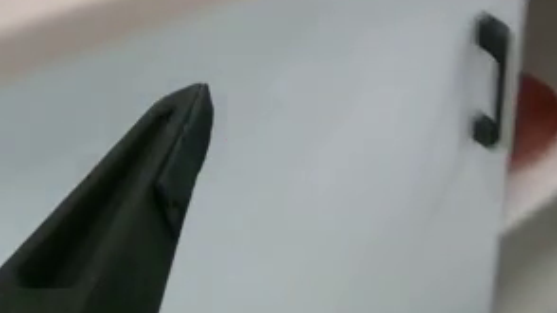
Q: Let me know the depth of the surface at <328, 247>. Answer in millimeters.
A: About 401 mm
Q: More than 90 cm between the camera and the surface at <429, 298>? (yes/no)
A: No
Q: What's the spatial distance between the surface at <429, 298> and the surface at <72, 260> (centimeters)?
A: About 46.6 cm
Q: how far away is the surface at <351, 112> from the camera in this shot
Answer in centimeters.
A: About 34.4 cm
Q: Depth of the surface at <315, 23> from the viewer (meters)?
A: About 0.296 m
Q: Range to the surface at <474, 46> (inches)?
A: About 14.7 in
